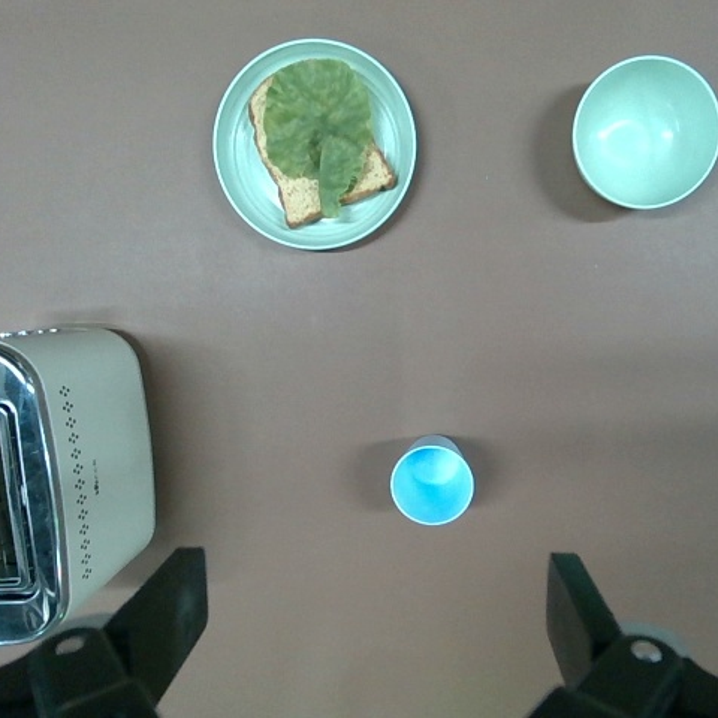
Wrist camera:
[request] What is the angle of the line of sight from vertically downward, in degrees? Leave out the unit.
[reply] 10
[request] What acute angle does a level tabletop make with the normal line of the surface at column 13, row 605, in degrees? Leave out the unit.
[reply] 87
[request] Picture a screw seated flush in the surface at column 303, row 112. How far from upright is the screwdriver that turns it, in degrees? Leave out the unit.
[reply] 1
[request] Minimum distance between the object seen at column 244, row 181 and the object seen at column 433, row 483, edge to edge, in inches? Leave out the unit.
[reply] 8
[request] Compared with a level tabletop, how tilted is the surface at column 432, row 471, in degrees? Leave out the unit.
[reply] 6
